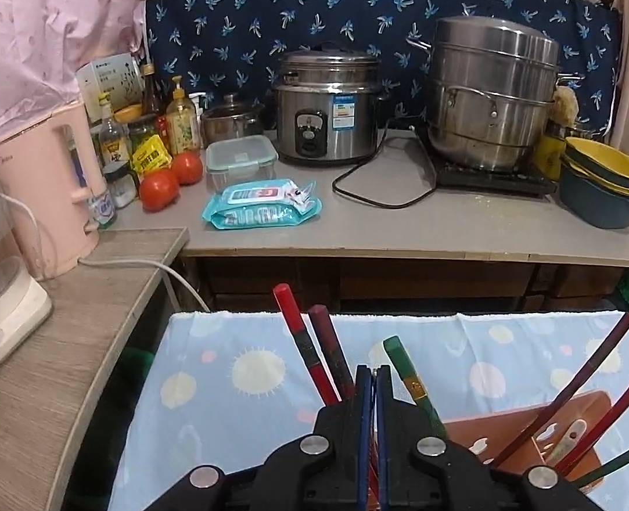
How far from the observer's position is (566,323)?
0.407m

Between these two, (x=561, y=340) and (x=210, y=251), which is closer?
(x=561, y=340)

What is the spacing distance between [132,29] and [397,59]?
0.807m

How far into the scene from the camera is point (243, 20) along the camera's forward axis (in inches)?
33.61

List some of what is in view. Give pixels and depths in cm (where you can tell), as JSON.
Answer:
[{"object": "pink slotted utensil holder", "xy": [547, 441], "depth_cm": 20.0}, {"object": "red chopstick", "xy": [298, 338]}, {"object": "blue sun-print tablecloth", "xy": [234, 403], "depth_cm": 34.0}]

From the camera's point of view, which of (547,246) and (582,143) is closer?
(547,246)

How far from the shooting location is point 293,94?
71.5 cm

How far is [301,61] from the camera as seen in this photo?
0.684 metres

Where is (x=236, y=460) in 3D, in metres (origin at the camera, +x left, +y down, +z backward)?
(0.079, 0.186, -0.287)

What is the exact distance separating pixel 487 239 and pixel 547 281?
0.967 ft

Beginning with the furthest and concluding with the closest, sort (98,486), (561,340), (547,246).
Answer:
(547,246)
(561,340)
(98,486)

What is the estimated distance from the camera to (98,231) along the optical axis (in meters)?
0.579

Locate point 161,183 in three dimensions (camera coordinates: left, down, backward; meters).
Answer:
(0.313, -0.146, -0.667)

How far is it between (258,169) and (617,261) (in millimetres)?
719

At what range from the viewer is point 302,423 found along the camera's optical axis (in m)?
0.322

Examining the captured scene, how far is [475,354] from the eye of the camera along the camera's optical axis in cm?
37.7

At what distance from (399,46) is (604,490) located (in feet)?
3.441

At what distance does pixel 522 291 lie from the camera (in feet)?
2.322
